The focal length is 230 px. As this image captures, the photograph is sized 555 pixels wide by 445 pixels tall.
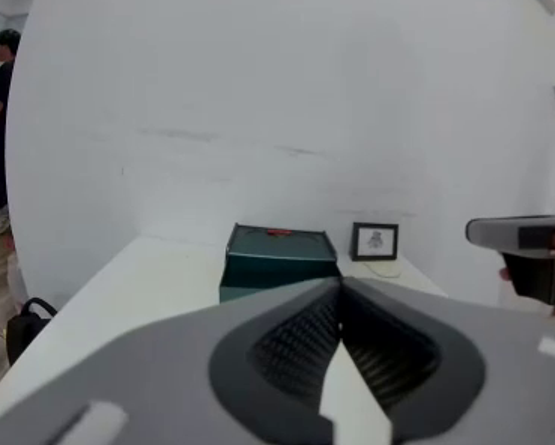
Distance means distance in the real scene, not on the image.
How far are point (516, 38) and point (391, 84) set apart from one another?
0.747m

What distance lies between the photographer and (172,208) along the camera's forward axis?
22.75 inches

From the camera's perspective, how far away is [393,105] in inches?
20.02

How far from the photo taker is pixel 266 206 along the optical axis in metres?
0.590

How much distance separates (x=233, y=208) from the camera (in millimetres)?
587

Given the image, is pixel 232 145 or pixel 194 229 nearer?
pixel 232 145

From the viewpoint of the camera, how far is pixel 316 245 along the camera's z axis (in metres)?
0.547

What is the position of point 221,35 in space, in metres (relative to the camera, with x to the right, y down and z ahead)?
(-0.157, -0.432, 0.433)

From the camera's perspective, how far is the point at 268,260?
487 millimetres

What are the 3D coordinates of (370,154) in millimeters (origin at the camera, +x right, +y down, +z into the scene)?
(249, -181, 554)

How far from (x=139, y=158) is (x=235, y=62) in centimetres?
33.3

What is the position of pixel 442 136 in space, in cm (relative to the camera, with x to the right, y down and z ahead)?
(50.6, -25.3, 54.3)

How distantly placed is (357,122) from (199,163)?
0.414 metres

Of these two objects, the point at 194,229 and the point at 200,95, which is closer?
the point at 200,95

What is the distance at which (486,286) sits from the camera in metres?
0.772

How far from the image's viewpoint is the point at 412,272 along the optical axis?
1.867 ft

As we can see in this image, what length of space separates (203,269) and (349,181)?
42.0 centimetres

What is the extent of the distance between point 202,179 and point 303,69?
36.8 cm

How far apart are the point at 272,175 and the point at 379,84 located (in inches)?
14.93

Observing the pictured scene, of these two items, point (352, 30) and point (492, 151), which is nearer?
point (352, 30)

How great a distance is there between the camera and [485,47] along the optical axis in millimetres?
428
